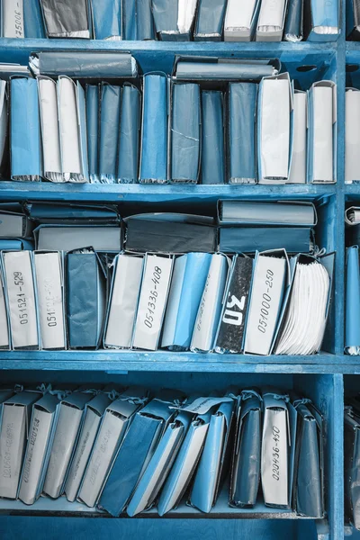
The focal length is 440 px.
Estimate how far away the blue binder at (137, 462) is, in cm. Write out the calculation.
Opposite edges: (161, 400), (105, 511)
Physical span ~ 32.8 cm
Span in pixels = sqrt((161 - 105)**2 + (511 - 400)**2) = 124 px
Distance = focal length * physical span / span in pixels = 440 * 32.8 / 124 = 116.4 cm
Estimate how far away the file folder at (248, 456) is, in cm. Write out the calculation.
Opposite edges: (251, 390), (243, 508)
Physical span ~ 31.5 cm
Span in pixels = sqrt((251 - 243)**2 + (508 - 390)**2) = 118 px
Distance = focal length * physical span / span in pixels = 440 * 31.5 / 118 = 117.5 cm
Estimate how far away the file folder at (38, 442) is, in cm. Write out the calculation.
Opposite edges: (48, 392), (26, 504)
Physical span ~ 31.1 cm
Span in pixels = sqrt((48 - 26)**2 + (504 - 392)**2) = 114 px
Distance = focal length * physical span / span in pixels = 440 * 31.1 / 114 = 120.0 cm
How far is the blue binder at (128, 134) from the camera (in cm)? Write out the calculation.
Opposite edges: (131, 85), (127, 182)
Physical span ~ 26.0 cm
Span in pixels = sqrt((131 - 127)**2 + (182 - 85)**2) = 97 px
Distance = focal length * physical span / span in pixels = 440 * 26.0 / 97 = 117.9 cm
